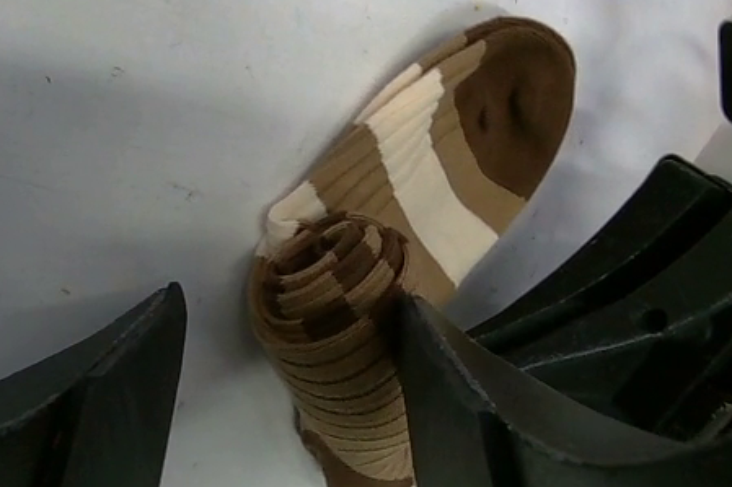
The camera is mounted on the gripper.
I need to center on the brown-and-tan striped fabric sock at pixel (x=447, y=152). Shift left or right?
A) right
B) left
A

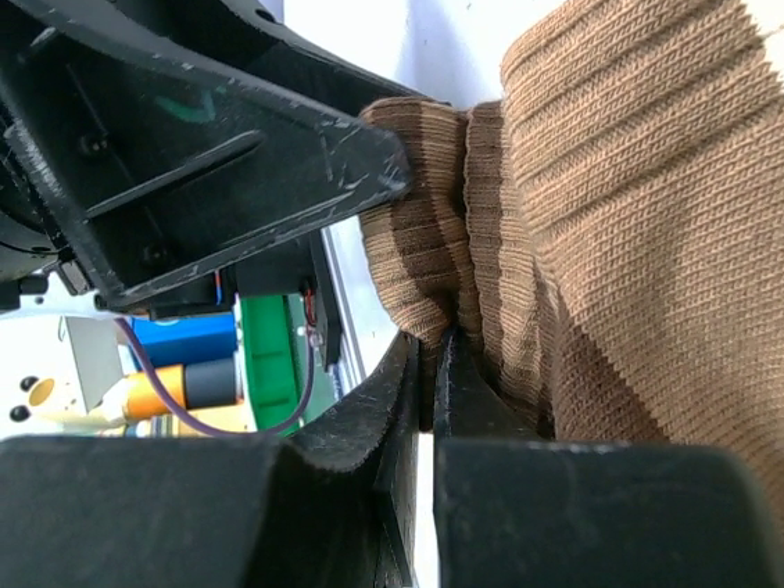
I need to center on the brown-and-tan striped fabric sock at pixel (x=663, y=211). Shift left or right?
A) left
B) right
B

